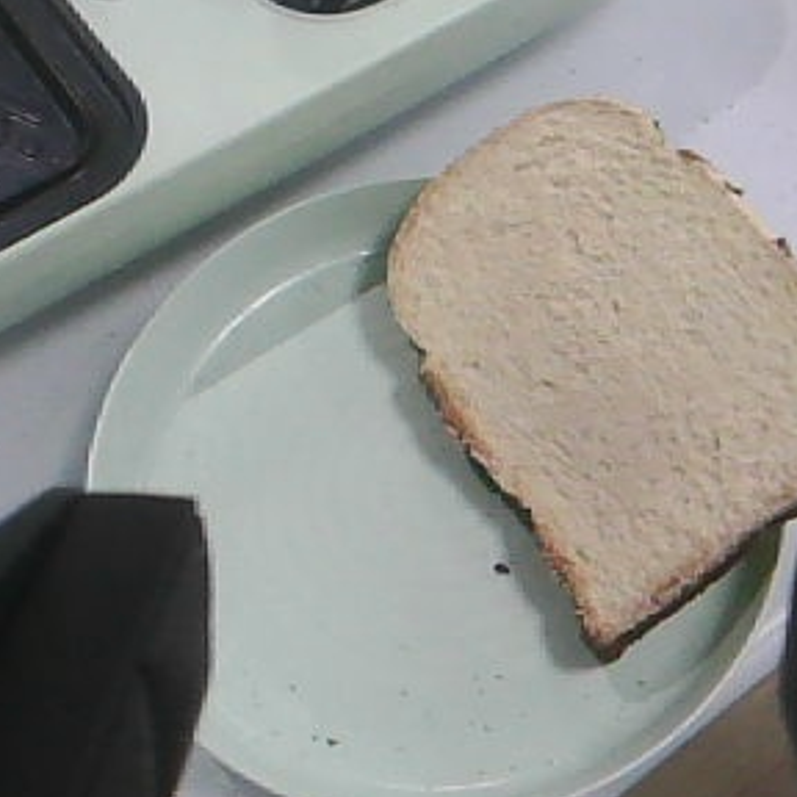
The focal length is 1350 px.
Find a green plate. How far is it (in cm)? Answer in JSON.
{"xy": [408, 679], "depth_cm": 34.8}
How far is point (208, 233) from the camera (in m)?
0.416
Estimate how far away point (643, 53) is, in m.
0.462
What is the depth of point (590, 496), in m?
0.355
